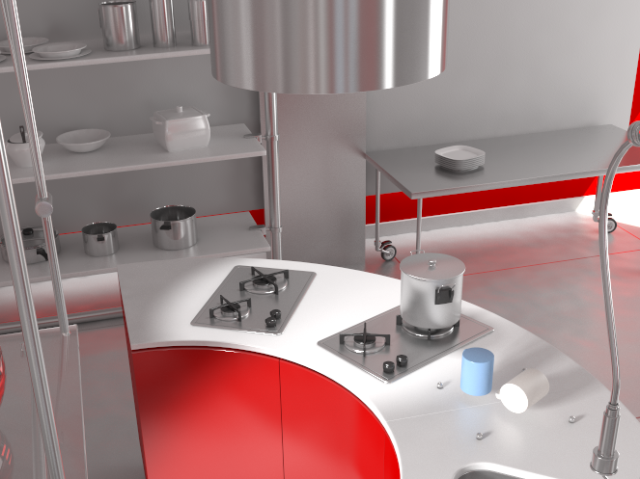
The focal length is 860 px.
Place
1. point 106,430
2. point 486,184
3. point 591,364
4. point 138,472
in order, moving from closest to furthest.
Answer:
point 138,472, point 106,430, point 591,364, point 486,184

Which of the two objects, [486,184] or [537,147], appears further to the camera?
[537,147]

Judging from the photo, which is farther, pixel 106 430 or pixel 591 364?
pixel 591 364

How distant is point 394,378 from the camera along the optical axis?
2.34m

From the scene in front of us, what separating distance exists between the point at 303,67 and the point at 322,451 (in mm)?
1126

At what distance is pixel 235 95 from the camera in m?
4.62

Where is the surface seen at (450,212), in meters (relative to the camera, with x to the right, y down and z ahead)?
(0.84, -0.17, 5.62)

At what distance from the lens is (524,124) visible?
519cm

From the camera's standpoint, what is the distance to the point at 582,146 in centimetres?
491

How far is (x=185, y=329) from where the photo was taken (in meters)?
2.62

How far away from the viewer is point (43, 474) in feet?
2.65

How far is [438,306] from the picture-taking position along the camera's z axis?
8.16ft

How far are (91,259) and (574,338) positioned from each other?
243cm

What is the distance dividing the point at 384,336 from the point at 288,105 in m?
2.41

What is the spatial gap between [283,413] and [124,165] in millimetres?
1883

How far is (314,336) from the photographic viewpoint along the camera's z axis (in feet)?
8.41

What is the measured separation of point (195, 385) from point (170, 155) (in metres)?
1.78

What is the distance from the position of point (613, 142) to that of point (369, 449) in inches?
128

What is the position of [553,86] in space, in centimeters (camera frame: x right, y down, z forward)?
(135, -89, 515)

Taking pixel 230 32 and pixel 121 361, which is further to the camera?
pixel 121 361

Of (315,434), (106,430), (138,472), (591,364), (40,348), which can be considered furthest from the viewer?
(591,364)

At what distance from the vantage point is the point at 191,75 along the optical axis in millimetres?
4513

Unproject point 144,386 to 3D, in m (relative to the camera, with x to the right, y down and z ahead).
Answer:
(-0.54, 0.46, 2.60)
